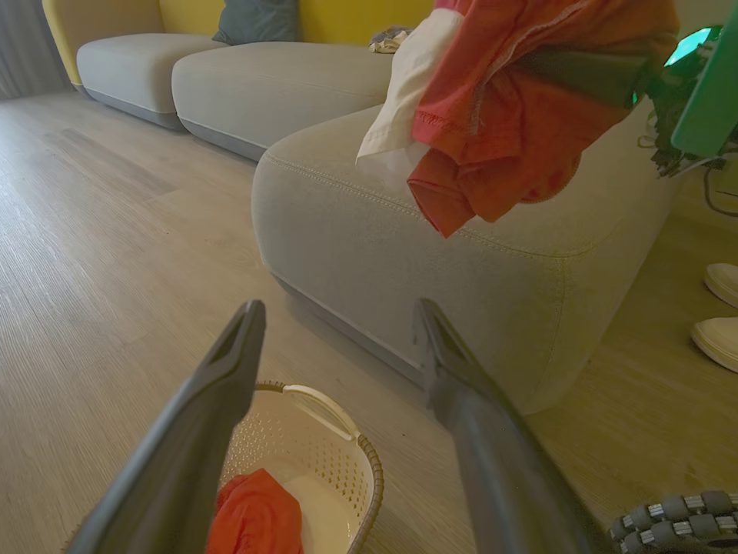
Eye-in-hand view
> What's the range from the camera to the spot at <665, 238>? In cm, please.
107.9 centimetres.
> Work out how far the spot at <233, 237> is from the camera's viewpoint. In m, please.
1.007 metres.
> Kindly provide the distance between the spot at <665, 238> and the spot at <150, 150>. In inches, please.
73.2 inches.
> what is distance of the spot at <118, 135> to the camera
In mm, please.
1678 millimetres.
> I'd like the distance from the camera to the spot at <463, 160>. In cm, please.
23.3 centimetres.
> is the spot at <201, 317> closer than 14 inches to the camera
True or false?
False.
